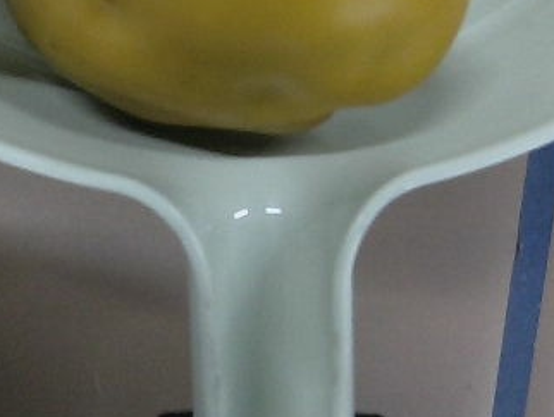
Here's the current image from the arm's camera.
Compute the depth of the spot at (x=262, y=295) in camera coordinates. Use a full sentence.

The spot at (x=262, y=295) has a depth from the camera of 13.9 centimeters.

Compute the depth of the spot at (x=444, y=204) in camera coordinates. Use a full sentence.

The spot at (x=444, y=204) has a depth from the camera of 23.0 centimeters.

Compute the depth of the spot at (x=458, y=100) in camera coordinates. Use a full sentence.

The spot at (x=458, y=100) has a depth from the camera of 15.7 centimeters.

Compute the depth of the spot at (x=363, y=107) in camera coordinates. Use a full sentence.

The spot at (x=363, y=107) has a depth from the camera of 14.6 centimeters.

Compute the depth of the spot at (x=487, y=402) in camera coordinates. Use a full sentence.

The spot at (x=487, y=402) has a depth from the camera of 24.7 centimeters.

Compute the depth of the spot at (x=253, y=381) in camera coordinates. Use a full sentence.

The spot at (x=253, y=381) has a depth from the camera of 13.9 centimeters.

